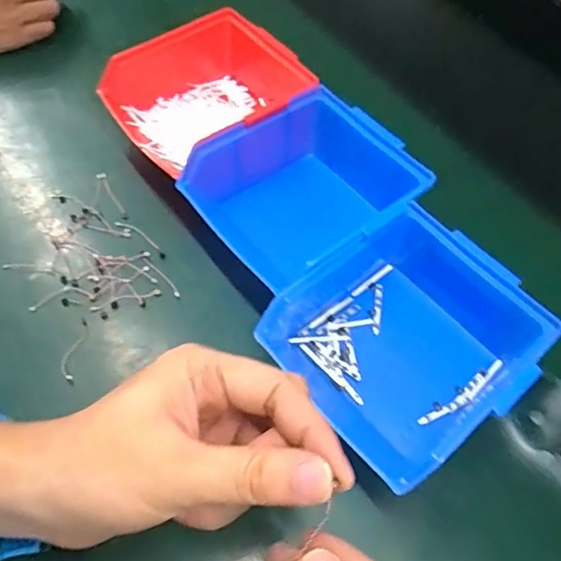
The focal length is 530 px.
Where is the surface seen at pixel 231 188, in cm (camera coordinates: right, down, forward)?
(-3.7, -7.1, 40.8)

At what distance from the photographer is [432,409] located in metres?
0.343

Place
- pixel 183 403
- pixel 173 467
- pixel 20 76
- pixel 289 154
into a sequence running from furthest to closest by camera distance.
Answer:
pixel 20 76, pixel 289 154, pixel 183 403, pixel 173 467

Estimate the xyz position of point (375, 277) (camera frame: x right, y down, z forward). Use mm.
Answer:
(69, -3, 389)

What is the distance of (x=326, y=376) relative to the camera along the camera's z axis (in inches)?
13.68

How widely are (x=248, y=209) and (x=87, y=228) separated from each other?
4.81 inches

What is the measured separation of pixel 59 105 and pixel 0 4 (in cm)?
10.0

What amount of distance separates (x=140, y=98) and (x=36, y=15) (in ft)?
0.488

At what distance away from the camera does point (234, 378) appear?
8.83 inches

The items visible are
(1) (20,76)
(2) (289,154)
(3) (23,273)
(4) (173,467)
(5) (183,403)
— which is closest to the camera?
(4) (173,467)

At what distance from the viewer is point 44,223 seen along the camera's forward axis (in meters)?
0.396

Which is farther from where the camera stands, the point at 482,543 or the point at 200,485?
the point at 482,543

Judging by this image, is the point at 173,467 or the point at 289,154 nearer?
the point at 173,467

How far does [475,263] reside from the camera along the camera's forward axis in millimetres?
332

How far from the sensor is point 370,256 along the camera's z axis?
39.7 cm

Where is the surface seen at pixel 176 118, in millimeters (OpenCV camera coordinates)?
(-88, -136, 445)

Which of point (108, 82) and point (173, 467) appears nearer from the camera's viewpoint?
point (173, 467)

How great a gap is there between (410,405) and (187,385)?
17.6 centimetres

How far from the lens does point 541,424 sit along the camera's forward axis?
338mm

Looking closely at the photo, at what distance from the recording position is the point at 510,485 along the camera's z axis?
322 millimetres

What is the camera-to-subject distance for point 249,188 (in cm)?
42.0

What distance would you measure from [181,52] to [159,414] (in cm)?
33.3
